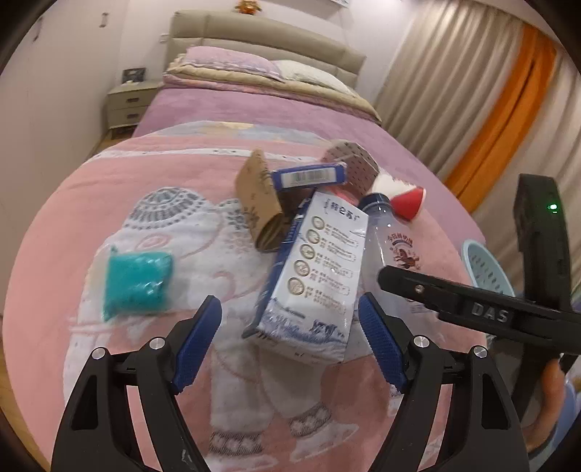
Tell me the distance from the camera to the spot at x=217, y=88.
Answer:
41.6 in
How far is the spot at x=417, y=171 from where the picture was taken?
Answer:
45.2 in
The spot at x=127, y=126 nearer to the lens than the spot at x=393, y=159?
Answer:
no
Compute the depth of the spot at x=308, y=122 in camera coordinates.
Answer:
40.7 in
Report the depth difference of the spot at x=380, y=283 with respect to the spot at x=400, y=361.
Answer:
3.4 in
How far are the spot at x=417, y=171 and the spot at x=127, y=126 from each other?
Answer:
86.4 in
